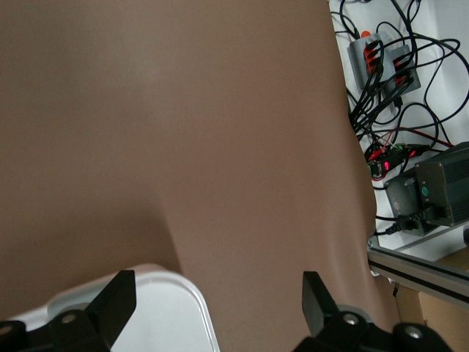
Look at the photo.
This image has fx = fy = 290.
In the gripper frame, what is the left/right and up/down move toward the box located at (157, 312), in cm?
The gripper should go 7.7cm to the left and 9.7cm down.
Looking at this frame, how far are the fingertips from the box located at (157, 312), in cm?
I estimate 18.6cm.
